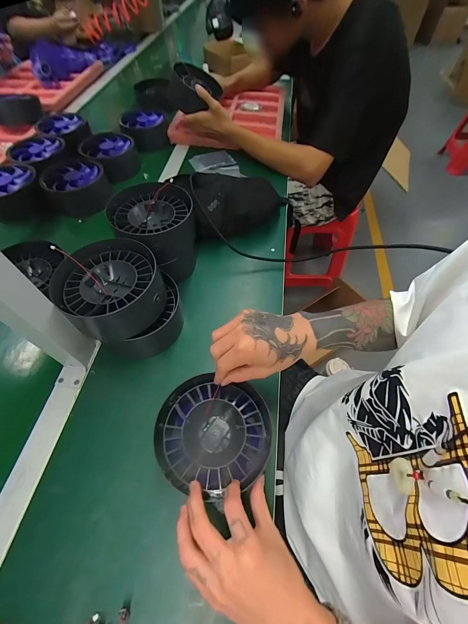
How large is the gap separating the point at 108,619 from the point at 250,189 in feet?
2.15

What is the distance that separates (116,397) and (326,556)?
0.36 meters

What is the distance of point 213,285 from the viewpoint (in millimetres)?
515

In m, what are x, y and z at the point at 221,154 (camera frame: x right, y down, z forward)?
(-0.037, -0.452, 0.770)

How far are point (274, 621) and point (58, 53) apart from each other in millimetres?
1713

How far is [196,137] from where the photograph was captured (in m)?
0.80

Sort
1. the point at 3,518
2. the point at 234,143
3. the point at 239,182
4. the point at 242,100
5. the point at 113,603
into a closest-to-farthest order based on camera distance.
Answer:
the point at 113,603 < the point at 3,518 < the point at 239,182 < the point at 234,143 < the point at 242,100

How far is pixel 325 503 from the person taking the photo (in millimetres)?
359

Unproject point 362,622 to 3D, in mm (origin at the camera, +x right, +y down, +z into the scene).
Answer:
(150, 362, 313)

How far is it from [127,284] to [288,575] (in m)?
0.38

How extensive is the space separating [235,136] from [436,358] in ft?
2.51

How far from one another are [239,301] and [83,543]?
0.39m

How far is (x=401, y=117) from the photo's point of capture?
2.932 ft

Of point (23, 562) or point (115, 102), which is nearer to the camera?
point (23, 562)

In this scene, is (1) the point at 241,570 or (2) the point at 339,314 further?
(2) the point at 339,314

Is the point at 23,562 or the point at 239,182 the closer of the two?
the point at 23,562

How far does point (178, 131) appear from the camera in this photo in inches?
31.97

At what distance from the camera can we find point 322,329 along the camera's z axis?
32.4 centimetres

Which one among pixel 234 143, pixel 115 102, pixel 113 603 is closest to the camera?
pixel 113 603

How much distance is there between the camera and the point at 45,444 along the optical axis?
1.218 ft

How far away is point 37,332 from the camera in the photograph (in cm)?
34.2

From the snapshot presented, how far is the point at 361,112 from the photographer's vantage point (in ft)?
2.59

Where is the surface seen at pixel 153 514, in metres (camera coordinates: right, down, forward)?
(-0.097, 0.243, 0.323)
